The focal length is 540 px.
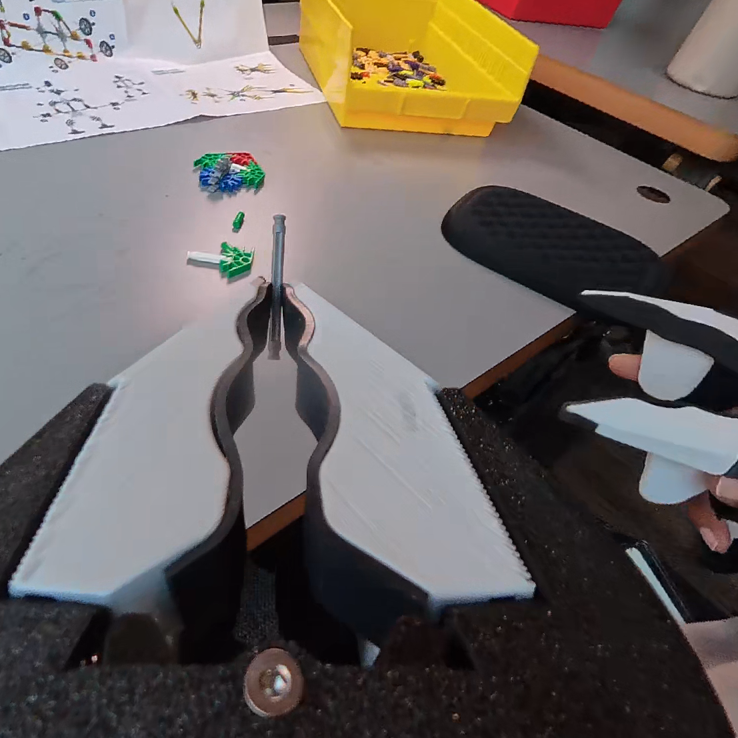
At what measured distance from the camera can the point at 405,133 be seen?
0.622 m

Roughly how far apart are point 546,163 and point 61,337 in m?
0.560

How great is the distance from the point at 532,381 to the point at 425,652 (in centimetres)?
84.9

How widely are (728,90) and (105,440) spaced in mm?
889

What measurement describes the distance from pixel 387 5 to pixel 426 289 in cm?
56.2

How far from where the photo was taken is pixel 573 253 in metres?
0.472

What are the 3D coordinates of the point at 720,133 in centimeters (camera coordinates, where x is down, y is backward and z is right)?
(-26.4, -65.5, 37.9)

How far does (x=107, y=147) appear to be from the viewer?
46.0cm

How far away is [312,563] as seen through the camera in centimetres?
8.1

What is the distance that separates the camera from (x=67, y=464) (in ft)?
0.247

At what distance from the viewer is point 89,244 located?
36.4cm

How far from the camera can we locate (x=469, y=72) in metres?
0.700

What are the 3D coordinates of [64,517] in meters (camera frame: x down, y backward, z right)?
(0.020, -0.068, -0.042)

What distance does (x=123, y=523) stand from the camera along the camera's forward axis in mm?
69

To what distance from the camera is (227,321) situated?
0.112 meters

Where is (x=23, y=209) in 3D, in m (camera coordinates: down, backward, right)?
(-0.124, -0.373, -0.269)
